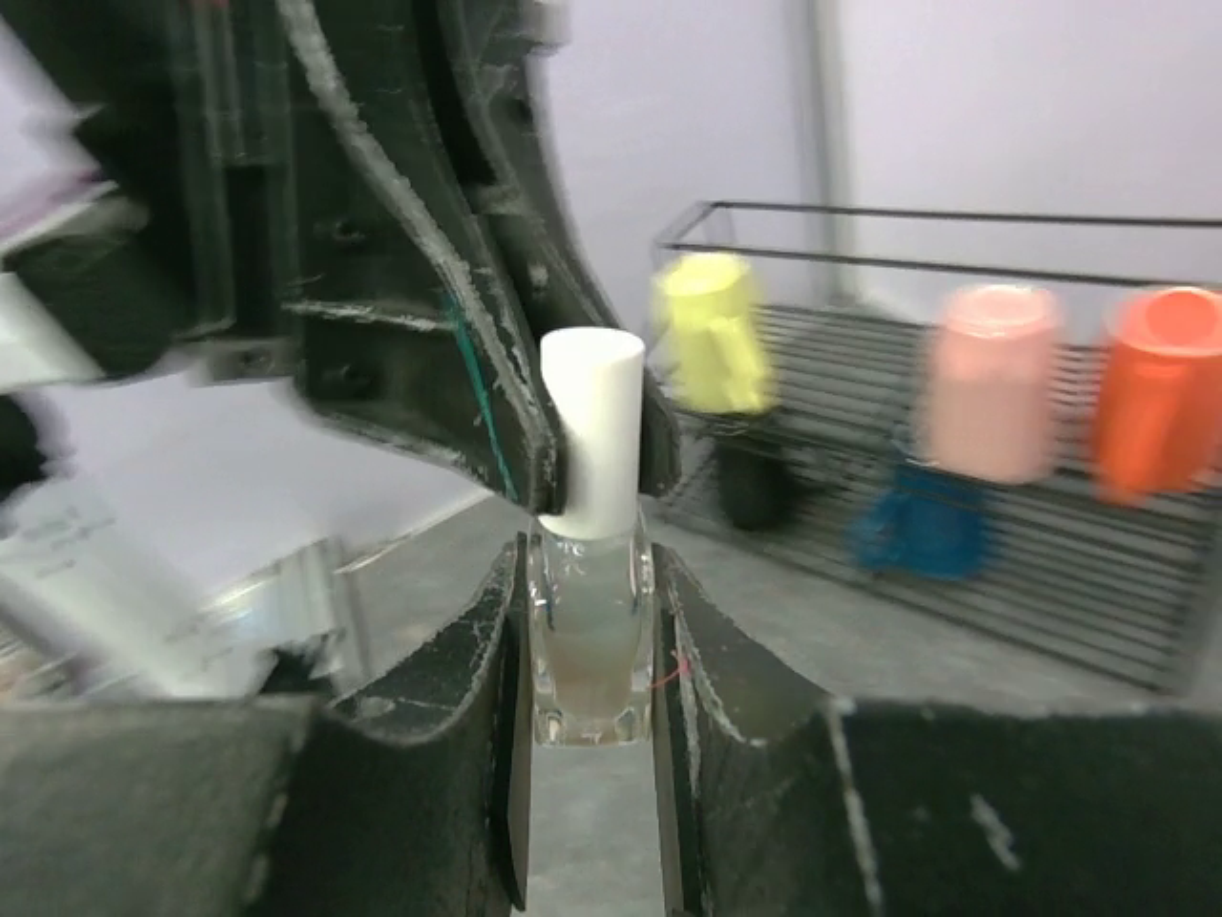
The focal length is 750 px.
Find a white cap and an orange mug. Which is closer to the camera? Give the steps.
White cap: pixel (592, 367), depth ≈ 10.9 cm
Orange mug: pixel (1156, 428), depth ≈ 41.2 cm
Compare the depths: 10.9 < 41.2
Closer: white cap
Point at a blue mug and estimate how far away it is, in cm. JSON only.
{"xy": [927, 526], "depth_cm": 56.8}
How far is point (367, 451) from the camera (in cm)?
84.3
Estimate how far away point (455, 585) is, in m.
0.757
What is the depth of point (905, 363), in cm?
81.3
